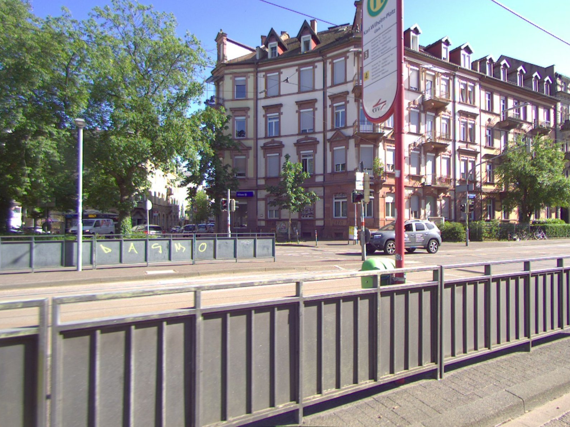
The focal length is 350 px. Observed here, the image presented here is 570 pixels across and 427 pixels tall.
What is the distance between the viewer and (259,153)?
1296 inches

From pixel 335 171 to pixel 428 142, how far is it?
8.84 metres

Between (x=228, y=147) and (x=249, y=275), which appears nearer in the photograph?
(x=249, y=275)

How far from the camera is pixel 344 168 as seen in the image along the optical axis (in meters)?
28.9

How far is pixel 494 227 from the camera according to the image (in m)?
28.7

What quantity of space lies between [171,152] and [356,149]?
54.5ft

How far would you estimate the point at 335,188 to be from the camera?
96.5 ft

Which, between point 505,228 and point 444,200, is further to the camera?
point 444,200

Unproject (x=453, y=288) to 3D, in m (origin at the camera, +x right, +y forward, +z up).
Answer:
(3.81, 7.74, -1.63)

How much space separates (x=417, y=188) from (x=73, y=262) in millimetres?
27518

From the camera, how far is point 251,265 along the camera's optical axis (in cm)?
1076

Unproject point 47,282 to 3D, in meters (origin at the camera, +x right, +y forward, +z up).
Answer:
(-5.46, 8.34, -1.54)

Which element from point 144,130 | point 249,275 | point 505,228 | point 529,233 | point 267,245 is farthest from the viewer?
point 529,233

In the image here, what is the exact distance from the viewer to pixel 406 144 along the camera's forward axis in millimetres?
30271

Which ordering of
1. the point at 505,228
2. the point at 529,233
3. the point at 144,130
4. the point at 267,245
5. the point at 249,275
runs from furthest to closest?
the point at 529,233 > the point at 505,228 > the point at 144,130 > the point at 267,245 > the point at 249,275

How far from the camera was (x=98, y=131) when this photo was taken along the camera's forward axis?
18346 mm

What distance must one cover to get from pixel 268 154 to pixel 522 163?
75.2 feet

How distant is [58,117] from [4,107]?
15.7ft

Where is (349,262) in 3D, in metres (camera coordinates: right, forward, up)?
(2.31, 12.34, -1.66)

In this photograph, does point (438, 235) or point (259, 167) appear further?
point (259, 167)

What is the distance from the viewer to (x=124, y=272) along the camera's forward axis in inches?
369

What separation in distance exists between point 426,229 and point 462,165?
2012 cm

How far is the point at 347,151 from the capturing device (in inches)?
1132
